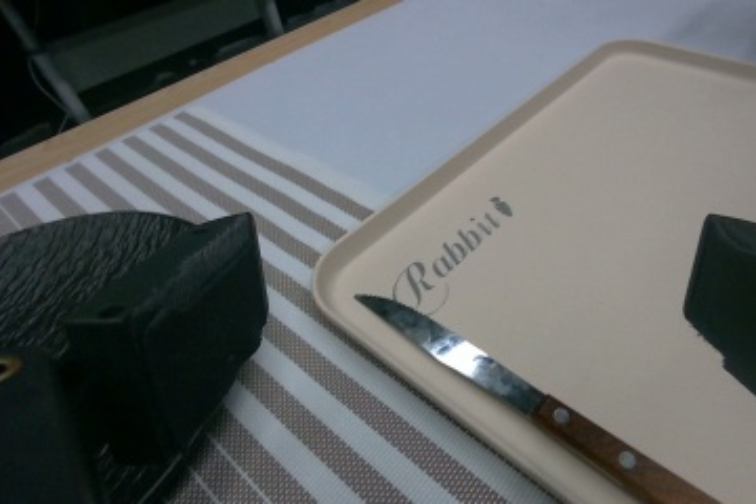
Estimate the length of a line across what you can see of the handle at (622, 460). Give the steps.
Physical span ~ 1.4 cm
Edge pixels: (611, 478), (630, 448)
Span in pixels = sqrt((630 - 611)**2 + (478 - 448)**2) = 36 px
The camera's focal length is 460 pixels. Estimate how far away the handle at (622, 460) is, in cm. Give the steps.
Depth = focal length * physical span / span in pixels = 460 * 1.4 / 36 = 17.9 cm
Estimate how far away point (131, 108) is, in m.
0.412
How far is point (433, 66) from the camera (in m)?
0.431
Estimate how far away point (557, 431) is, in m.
0.178
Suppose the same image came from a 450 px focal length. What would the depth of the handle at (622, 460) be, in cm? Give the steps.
Depth = focal length * physical span / span in pixels = 450 * 1.4 / 36 = 17.5 cm
